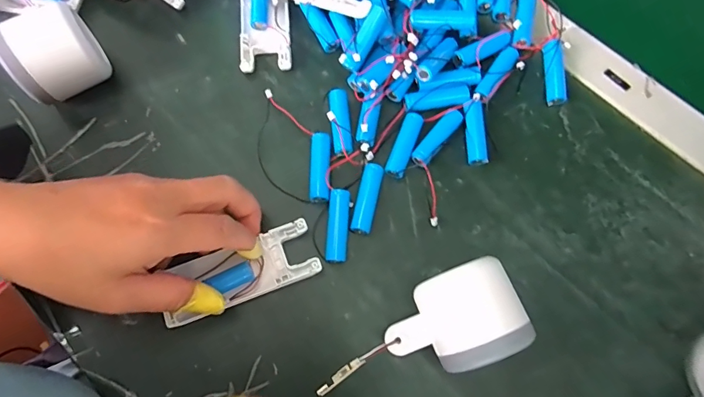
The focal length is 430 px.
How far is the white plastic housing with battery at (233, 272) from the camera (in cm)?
29.4
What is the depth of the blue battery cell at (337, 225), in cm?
30.6
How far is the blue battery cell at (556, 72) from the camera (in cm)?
33.7
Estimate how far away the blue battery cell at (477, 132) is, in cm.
32.8
